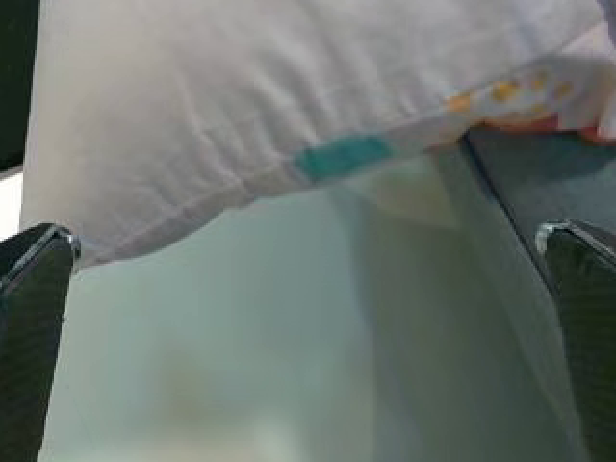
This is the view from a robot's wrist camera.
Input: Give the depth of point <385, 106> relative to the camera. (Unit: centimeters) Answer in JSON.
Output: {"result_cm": 26.8}
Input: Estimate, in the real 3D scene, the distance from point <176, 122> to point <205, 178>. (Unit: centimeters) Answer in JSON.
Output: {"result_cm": 2.3}
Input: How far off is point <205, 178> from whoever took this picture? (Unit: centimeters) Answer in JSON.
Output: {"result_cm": 29.2}
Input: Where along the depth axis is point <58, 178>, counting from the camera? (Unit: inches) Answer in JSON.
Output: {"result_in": 12.4}
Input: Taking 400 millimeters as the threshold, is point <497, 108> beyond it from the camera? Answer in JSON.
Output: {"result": false}
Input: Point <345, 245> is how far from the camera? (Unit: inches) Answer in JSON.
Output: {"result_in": 30.7}
